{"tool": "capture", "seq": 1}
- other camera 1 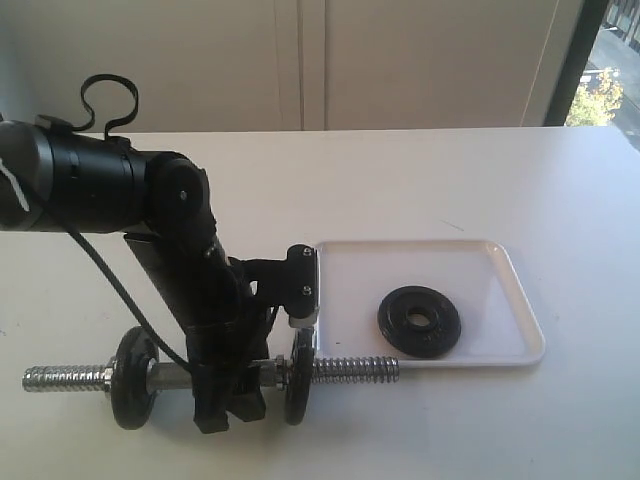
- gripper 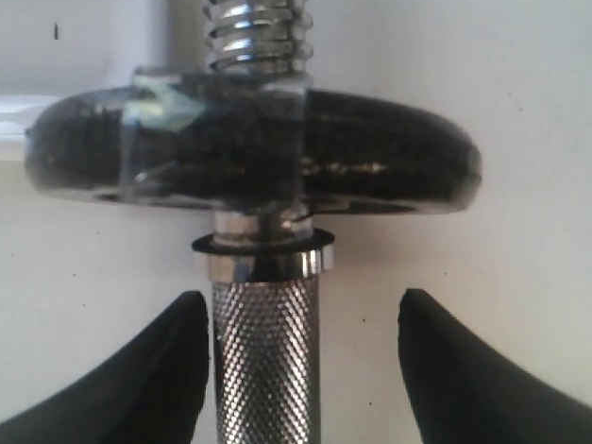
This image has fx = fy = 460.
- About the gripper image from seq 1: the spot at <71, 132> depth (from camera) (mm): 69
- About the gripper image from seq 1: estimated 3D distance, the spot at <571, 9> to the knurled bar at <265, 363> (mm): 142
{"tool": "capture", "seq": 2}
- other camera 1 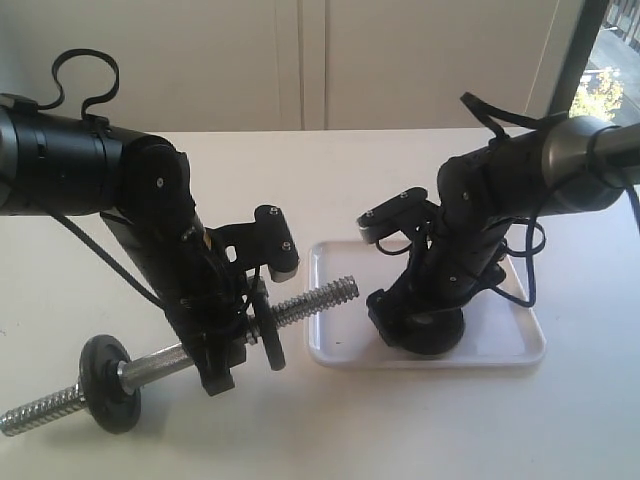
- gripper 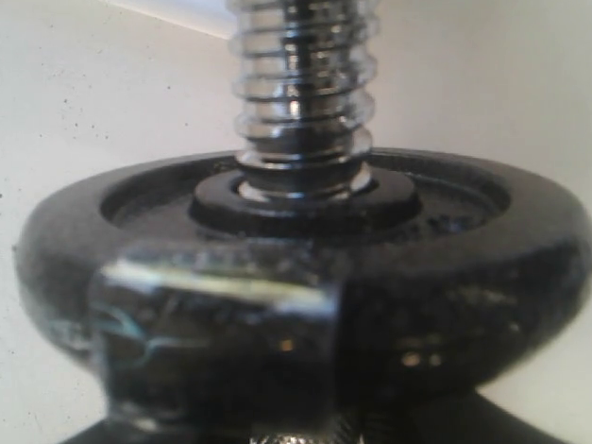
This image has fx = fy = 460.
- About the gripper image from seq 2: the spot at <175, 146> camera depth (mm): 173
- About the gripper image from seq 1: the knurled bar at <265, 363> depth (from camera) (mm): 99
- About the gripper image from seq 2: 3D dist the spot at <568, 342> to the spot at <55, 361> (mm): 196
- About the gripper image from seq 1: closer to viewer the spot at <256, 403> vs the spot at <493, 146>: spot at <256, 403>
